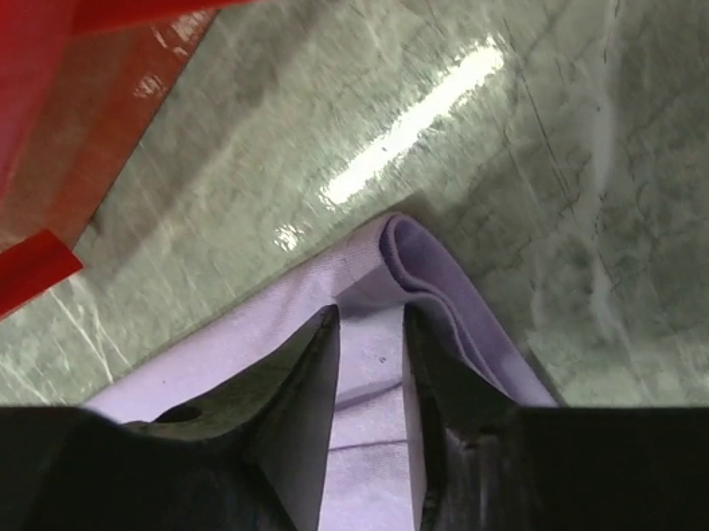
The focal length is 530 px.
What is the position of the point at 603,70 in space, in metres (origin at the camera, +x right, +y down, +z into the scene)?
(0.047, -0.037, 0.097)

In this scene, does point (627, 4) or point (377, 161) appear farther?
point (377, 161)

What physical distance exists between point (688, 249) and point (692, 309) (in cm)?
1.5

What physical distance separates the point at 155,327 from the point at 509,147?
0.171 metres

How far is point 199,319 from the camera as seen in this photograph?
0.207 metres

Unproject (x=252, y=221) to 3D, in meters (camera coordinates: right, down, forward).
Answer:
(-0.031, -0.014, 0.165)

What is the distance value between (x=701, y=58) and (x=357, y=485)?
0.599 ft

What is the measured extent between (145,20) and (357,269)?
8.1 cm

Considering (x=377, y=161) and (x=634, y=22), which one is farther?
(x=377, y=161)

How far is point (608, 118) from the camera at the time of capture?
0.100 m

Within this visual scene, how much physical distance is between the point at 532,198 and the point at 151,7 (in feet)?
0.273

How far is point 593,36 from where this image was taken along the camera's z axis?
0.311ft

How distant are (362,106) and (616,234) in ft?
0.214

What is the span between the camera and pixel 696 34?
87 millimetres

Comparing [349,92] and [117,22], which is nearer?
[117,22]

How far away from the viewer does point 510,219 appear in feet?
0.399

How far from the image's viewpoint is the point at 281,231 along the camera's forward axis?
6.33 inches

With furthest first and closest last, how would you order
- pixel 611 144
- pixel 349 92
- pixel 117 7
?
pixel 349 92
pixel 611 144
pixel 117 7

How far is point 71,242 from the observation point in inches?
8.66

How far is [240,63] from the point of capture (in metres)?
0.138

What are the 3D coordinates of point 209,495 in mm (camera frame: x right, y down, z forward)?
(-15, 23, 55)

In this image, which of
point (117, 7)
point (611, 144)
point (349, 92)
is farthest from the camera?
point (349, 92)

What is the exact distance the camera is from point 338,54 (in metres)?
0.123
